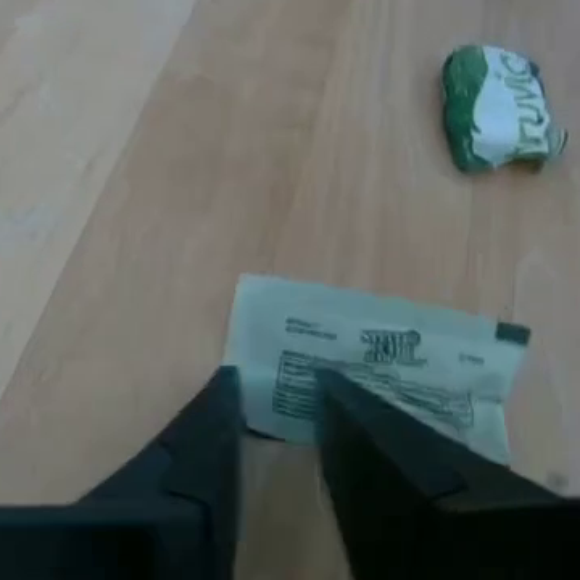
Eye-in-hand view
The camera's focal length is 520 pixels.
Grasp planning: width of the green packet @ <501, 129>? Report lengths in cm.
The physical width of the green packet @ <501, 129> comes out to 2.6 cm.
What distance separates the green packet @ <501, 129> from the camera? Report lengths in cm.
The distance from the camera to the green packet @ <501, 129> is 12.9 cm.
